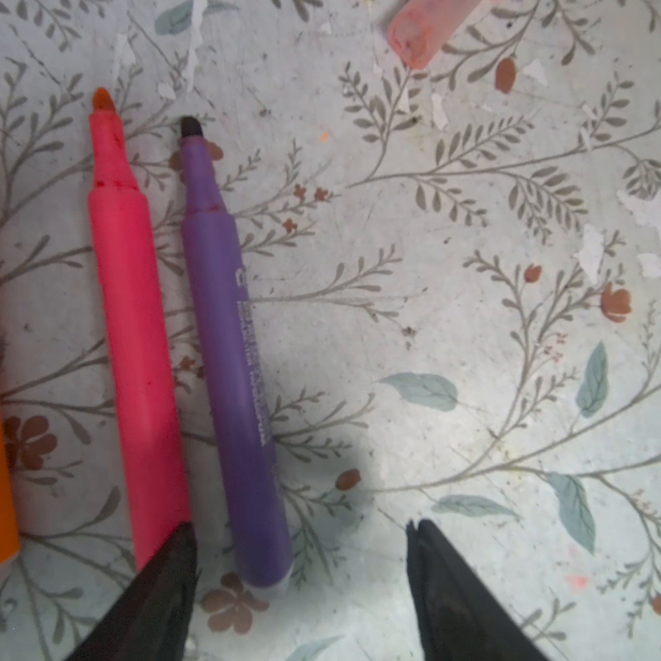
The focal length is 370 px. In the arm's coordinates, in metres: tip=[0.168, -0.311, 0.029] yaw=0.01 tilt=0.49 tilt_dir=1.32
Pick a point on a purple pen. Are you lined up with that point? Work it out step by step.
Purple pen: at (234, 389)
Where the gripper would land: (294, 523)
Error right in the picture ≈ -0.017 m
Error up in the picture ≈ 0.036 m
Picture right, in the arm's axes = (cos(yaw), sin(yaw)) = (cos(0.01), sin(0.01)) = (1.000, 0.010)
Picture up, in the arm's axes = (-sin(yaw), cos(yaw)) = (-0.010, 1.000)
Move = error right × picture right + error up × picture up = -0.017 × (1.000, 0.010) + 0.036 × (-0.010, 1.000) = (-0.017, 0.036) m
Target = tip + move = (0.168, -0.311) + (-0.017, 0.036) = (0.151, -0.275) m
Length of the move = √((-0.017)² + 0.036²) = 0.040 m
Lined up (within 0.02 m)? 0.040 ≥ 0.02, so no
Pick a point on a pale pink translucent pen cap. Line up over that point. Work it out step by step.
Pale pink translucent pen cap: at (425, 23)
Where the gripper would land: (294, 523)
Error right in the picture ≈ 0.041 m
Error up in the picture ≈ 0.140 m
Picture right, in the arm's axes = (cos(yaw), sin(yaw)) = (cos(0.01), sin(0.01)) = (1.000, 0.010)
Picture up, in the arm's axes = (-sin(yaw), cos(yaw)) = (-0.010, 1.000)
Move = error right × picture right + error up × picture up = 0.041 × (1.000, 0.010) + 0.140 × (-0.010, 1.000) = (0.040, 0.140) m
Target = tip + move = (0.168, -0.311) + (0.040, 0.140) = (0.208, -0.171) m
Length of the move = √(0.040² + 0.140²) = 0.146 m
Lined up before moving (within 0.02 m)? 0.146 ≥ 0.02, so no
